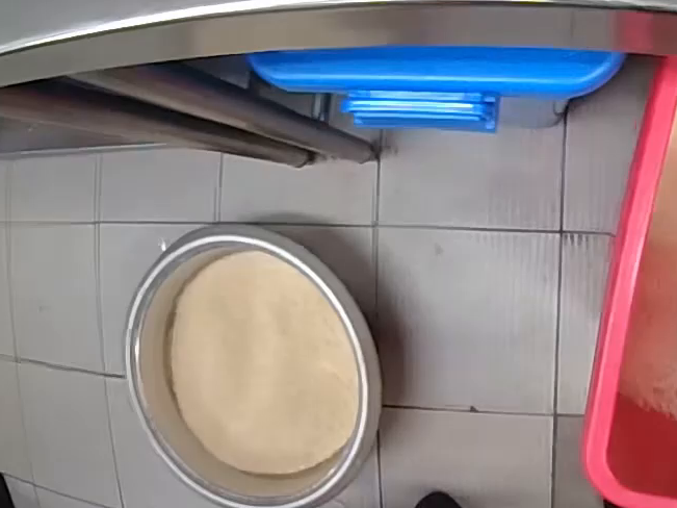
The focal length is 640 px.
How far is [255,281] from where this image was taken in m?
1.10

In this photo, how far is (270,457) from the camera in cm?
113.6

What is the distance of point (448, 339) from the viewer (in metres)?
1.06

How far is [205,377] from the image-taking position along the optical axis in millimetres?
1123

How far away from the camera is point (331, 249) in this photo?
111.4 cm
